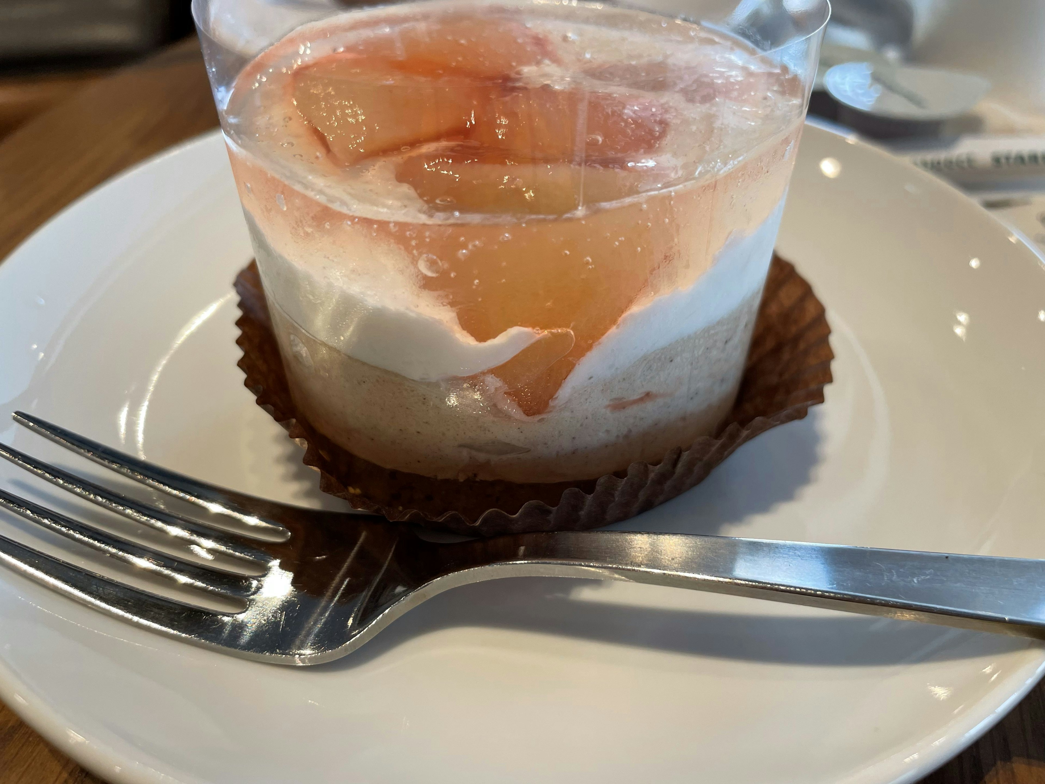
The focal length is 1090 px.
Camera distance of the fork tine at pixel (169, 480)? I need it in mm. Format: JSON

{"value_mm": 146}

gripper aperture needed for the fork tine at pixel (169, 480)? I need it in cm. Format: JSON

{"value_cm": 0.3}

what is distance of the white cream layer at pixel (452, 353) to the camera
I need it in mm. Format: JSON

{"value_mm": 129}

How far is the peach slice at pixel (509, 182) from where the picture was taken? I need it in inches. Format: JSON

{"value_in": 4.8}

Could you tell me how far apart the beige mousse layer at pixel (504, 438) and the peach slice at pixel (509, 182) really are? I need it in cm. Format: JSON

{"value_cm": 3.4}

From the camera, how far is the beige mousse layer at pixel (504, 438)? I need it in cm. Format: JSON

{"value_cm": 13.9}

